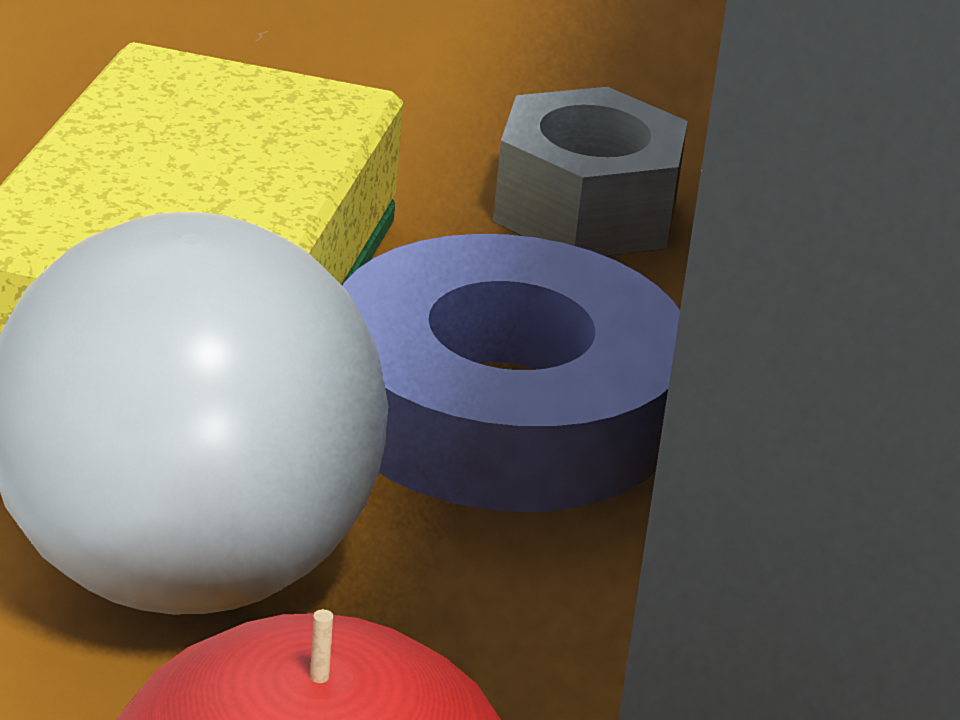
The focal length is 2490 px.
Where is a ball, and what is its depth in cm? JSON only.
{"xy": [188, 413], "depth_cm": 38.2}
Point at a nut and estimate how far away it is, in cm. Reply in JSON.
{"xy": [590, 187], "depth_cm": 52.6}
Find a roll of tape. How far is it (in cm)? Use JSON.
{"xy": [517, 415], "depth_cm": 44.9}
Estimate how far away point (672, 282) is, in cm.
53.1
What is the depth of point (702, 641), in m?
0.308
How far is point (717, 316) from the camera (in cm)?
28.3
